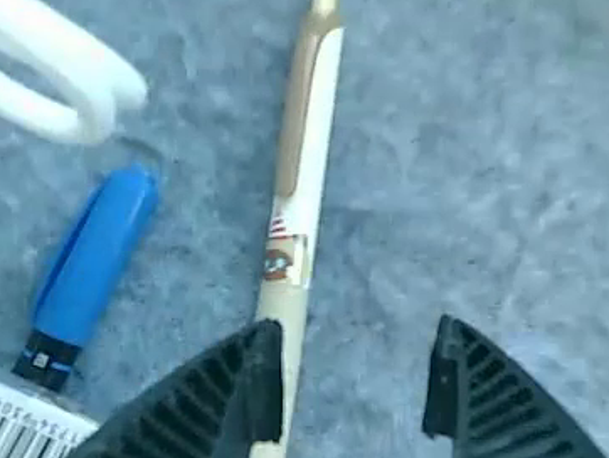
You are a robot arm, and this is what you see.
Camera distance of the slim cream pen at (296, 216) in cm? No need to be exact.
That's 17 cm.
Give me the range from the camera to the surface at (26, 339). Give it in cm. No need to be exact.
17 cm or so.
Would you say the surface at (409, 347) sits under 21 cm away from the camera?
Yes
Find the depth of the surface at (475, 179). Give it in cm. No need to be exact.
Depth: 18 cm.
